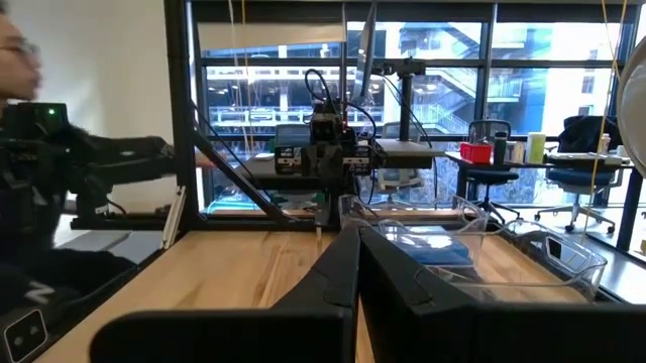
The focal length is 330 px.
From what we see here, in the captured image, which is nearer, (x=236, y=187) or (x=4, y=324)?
(x=4, y=324)

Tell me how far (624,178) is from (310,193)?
307.3 centimetres

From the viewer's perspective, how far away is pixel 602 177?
8.168ft

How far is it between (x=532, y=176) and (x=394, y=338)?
356.7 cm

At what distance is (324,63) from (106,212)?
2.73m

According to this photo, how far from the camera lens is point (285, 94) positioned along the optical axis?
325.4 centimetres

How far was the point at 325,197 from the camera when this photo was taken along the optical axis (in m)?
0.77

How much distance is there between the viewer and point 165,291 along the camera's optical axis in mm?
501

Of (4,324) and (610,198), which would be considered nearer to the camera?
(4,324)

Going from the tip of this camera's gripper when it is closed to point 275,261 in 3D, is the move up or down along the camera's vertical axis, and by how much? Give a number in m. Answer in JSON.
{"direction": "down", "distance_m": 0.129}

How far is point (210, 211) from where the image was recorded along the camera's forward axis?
830 millimetres

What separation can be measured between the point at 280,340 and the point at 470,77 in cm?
371.7

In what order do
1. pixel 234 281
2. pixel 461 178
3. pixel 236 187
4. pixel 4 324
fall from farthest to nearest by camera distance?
pixel 461 178 → pixel 236 187 → pixel 234 281 → pixel 4 324

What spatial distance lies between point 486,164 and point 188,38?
2.30 meters

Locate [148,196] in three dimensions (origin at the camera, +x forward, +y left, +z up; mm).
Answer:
(831, 452, -33)

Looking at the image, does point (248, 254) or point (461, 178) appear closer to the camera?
point (248, 254)

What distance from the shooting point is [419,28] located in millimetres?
3250

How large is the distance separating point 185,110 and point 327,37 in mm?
2783

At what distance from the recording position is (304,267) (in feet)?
1.93

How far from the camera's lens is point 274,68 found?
3.23 metres

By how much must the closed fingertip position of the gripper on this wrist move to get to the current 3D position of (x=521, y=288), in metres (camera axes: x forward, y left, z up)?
(0.406, -0.301, -0.150)

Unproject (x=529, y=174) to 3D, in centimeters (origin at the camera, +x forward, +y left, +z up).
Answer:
(305.6, -192.2, 7.7)

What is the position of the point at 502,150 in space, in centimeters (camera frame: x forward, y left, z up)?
(236.5, -128.6, 23.5)

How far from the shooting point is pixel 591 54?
310.2 centimetres

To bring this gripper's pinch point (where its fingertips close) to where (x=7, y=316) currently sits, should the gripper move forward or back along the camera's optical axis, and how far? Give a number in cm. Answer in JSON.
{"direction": "forward", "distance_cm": 24.2}

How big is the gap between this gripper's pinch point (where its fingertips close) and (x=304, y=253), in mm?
557

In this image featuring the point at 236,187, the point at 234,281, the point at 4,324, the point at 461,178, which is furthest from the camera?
the point at 461,178
